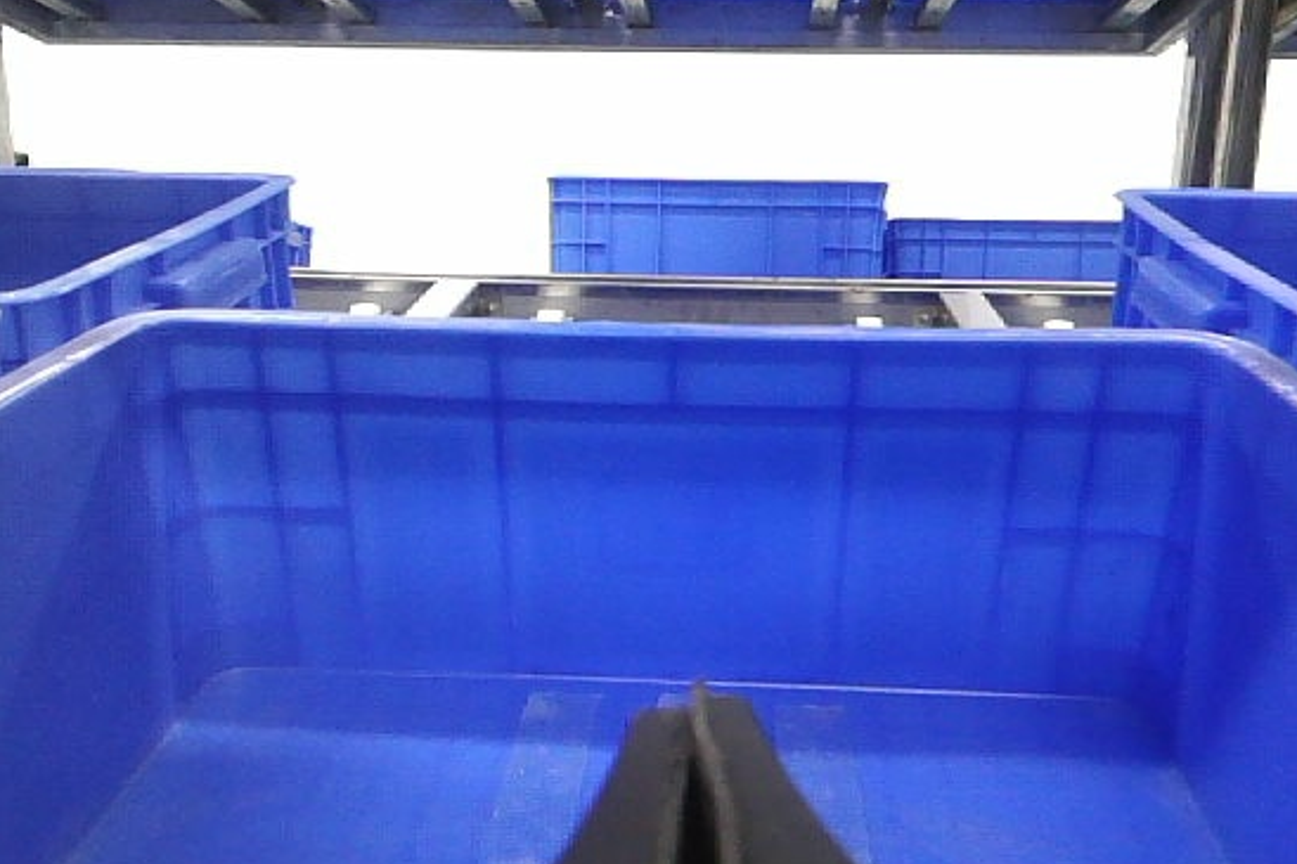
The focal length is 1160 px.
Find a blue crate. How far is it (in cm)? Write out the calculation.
Pixel: (763, 228)
Endpoints: (551, 225), (880, 230)
Size in the image = √((880 - 551)² + (230 - 225)²) = 329 px
Real size ≈ 42.4 cm
Depth = focal length × real size / size in the image = 1160 × 42.4 / 329 = 149.5 cm
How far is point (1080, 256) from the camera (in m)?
1.826
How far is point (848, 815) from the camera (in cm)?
43.3
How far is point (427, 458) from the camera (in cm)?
47.0
